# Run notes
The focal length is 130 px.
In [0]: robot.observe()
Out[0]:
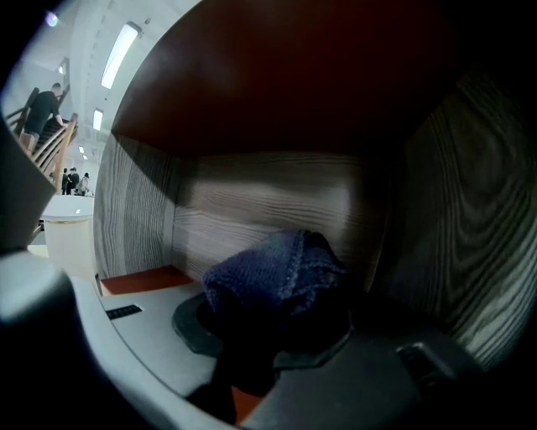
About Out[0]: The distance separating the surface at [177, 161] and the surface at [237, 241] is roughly 7.2 inches.
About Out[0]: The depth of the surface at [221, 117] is 3.6 inches.
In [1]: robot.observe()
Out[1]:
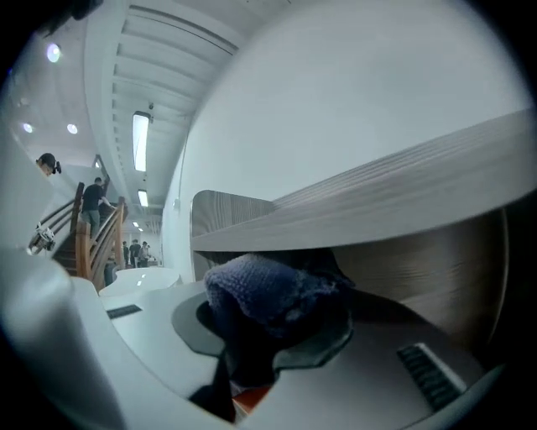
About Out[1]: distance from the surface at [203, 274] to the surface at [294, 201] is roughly 5.7 inches
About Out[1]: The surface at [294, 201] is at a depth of 6.9 inches.
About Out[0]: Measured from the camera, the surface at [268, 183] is 5.5 inches away.
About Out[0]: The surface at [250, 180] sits 5.9 inches from the camera.
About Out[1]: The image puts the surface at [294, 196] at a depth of 7.1 inches.
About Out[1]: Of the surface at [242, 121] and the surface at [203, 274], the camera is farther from the surface at [242, 121].
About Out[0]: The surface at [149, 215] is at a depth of 6.5 inches.
